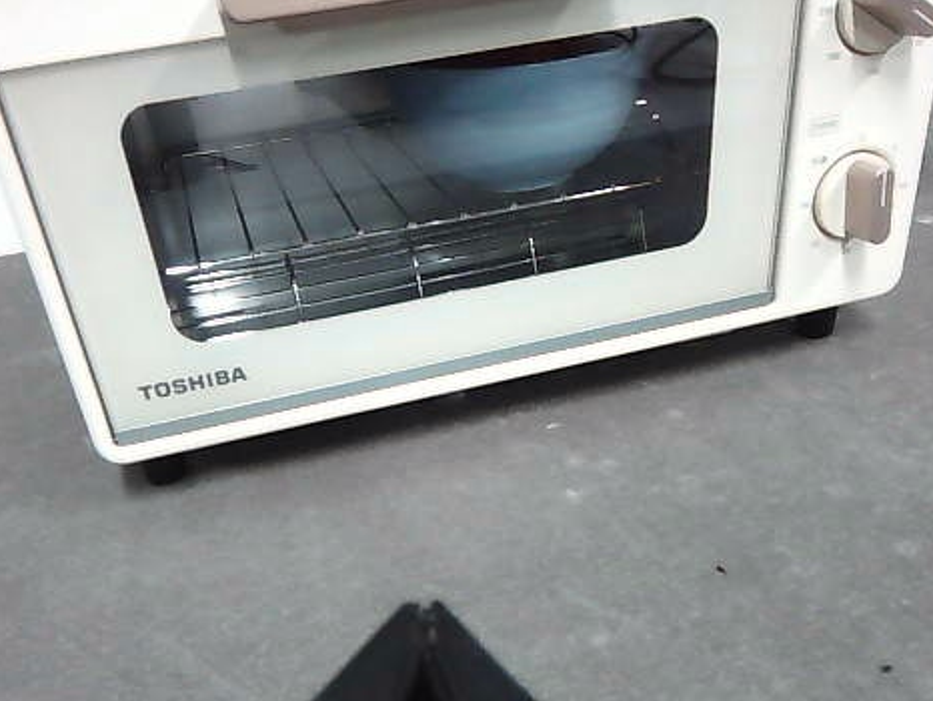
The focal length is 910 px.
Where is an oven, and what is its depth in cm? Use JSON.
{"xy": [67, 227], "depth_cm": 32.4}
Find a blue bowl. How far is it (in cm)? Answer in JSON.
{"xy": [517, 117], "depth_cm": 34.4}
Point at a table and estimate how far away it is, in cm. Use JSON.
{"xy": [729, 567], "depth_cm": 31.7}
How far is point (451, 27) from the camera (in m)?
0.319
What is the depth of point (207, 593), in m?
0.336
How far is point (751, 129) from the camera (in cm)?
36.7
